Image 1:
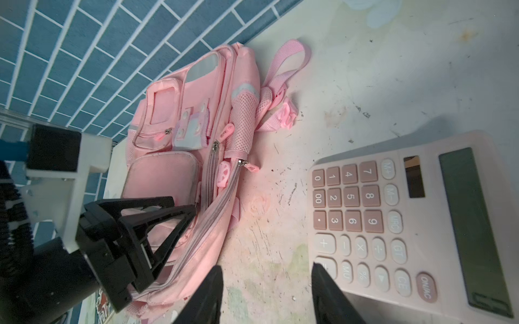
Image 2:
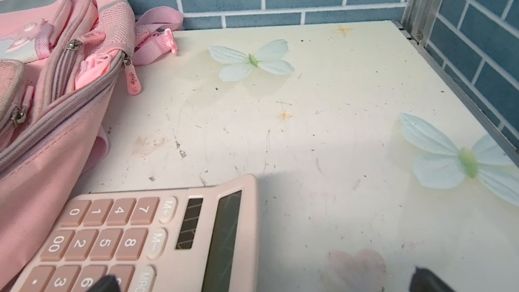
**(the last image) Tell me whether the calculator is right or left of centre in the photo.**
left

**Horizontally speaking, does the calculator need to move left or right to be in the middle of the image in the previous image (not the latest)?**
left

